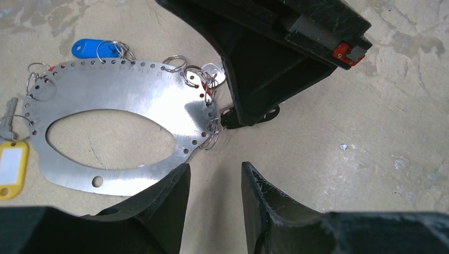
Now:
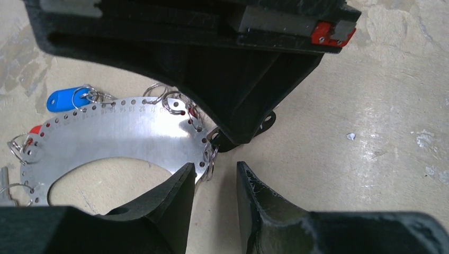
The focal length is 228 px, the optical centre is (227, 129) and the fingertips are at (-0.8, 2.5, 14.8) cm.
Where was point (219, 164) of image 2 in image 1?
[221, 141]
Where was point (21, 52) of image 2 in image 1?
out of view
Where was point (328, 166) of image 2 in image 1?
[319, 167]
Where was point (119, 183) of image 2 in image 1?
[128, 138]
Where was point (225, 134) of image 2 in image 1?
[237, 112]
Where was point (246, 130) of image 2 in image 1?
[254, 114]
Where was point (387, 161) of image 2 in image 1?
[368, 174]
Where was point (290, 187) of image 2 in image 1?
[284, 176]
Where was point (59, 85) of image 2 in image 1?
[88, 34]
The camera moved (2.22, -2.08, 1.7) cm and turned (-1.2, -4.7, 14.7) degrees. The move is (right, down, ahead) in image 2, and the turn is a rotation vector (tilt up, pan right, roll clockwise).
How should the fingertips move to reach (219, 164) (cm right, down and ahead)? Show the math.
Same point in image 1: (221, 141)
Lens distortion: small
Corrected for the turn = (221, 141) rotated by (1.2, 4.7, -14.7) degrees = (242, 135)
Shift in y = 135 - 164 = -29 px
Pixels from centre = 135 - 129 = 6 px
Depth = (focal length · move down - pixels from centre · move ahead) / shift = (228 · (-2.08) - 6 · 1.7) / (-29) = (-474.24 - 10.2) / (-29) = -484.44 / (-29) = 16.7 cm
Right of the camera = (x - centre x) · depth / focal length = (219 - 227) · 16.7 / 228 = -0.6 cm
Down from the camera = (y - centre y) · depth / focal length = (164 - 129) · 16.7 / 228 = 2.6 cm
Offset = (right, down, depth) - fingertips = (-0.6, 2.6, 16.7) - (-0.8, 2.5, 14.8) = (0.2, 0.1, 1.9) cm
Would the fingertips close on that exact spot? maybe
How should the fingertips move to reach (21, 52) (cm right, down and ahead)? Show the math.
Same point in image 1: out of view, so can't triangulate
Depth ≈ 24.0 cm
Right of the camera ≈ -21.9 cm
Down from the camera ≈ -8.2 cm
Offset = (right, down, depth) - fingertips = (-21.9, -8.2, 24.0) - (-0.8, 2.5, 14.8) = (-21.1, -10.7, 9.2) cm
Would the fingertips close on that exact spot? no
